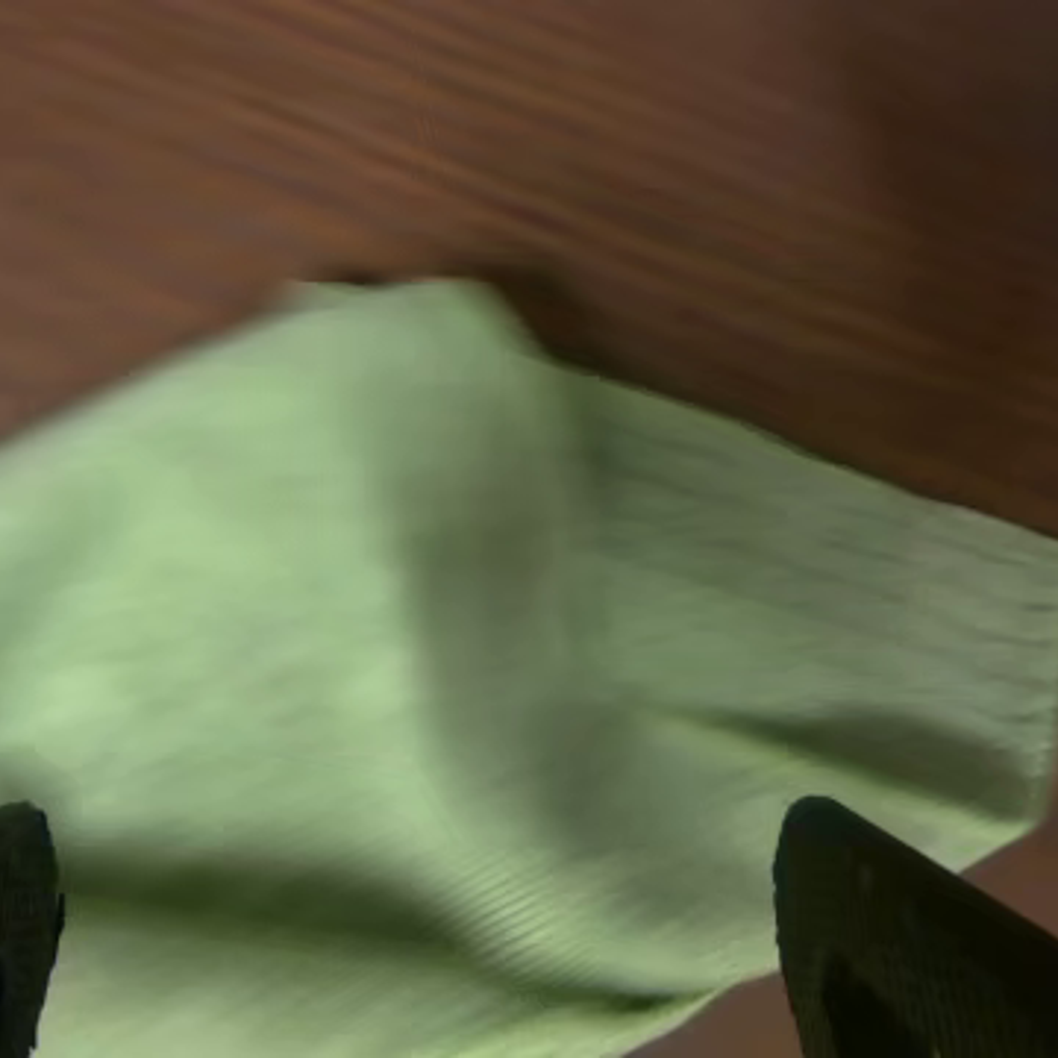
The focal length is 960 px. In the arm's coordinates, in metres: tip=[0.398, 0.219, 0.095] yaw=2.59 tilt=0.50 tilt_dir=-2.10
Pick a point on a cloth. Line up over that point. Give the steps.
Cloth: at (415, 633)
Spot straight below the gripper: (409, 729)
Offset right in the picture: about 0.000 m
Offset up in the picture: about 0.020 m
Picture right, in the arm's axes = (cos(yaw), sin(yaw)) = (cos(2.59), sin(2.59)) = (-0.852, 0.524)
Picture up, in the arm's axes = (-sin(yaw), cos(yaw)) = (-0.524, -0.852)
Move = offset right * picture right + offset up * picture up = 0.000 * (-0.852, 0.524) + 0.020 * (-0.524, -0.852) = (-0.010, -0.017) m
New position = tip + move = (0.398, 0.219) + (-0.010, -0.017) = (0.388, 0.202) m
Length of the move = sqrt((-0.010)^2 + (-0.017)^2) = 0.01972 m
Already lined up (within 0.02 m)? 0.01972 < 0.02, so yes
